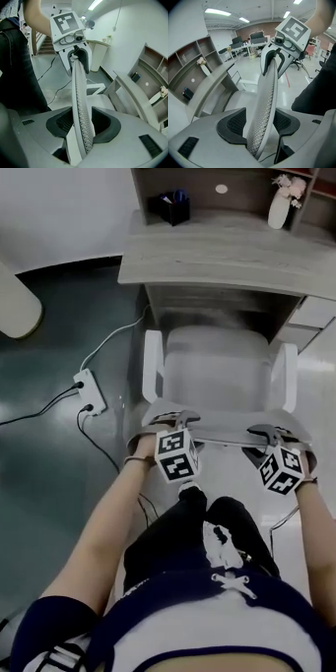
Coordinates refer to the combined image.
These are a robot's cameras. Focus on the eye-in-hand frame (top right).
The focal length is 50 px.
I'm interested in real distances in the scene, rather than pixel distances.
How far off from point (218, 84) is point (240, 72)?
58.82 inches

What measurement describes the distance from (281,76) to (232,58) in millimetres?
3113

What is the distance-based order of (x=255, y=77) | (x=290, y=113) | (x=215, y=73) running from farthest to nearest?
1. (x=255, y=77)
2. (x=215, y=73)
3. (x=290, y=113)

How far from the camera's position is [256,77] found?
59.26 inches

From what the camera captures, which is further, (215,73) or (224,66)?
(224,66)

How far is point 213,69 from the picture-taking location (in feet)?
2.528

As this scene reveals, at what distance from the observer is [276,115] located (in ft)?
0.204

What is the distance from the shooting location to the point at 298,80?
97.2 cm

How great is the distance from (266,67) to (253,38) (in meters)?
2.634

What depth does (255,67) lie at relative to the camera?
1.939 metres

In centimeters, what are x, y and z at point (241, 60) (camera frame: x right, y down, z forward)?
(-61.5, -137.9, 280.6)

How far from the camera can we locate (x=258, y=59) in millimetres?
2451

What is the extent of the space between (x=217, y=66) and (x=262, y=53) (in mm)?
974

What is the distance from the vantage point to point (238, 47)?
2278 mm

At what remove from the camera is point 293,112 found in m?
0.049

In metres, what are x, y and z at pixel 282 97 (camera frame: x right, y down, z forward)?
(0.584, 0.264, 0.850)

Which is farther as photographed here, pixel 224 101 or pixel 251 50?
pixel 251 50
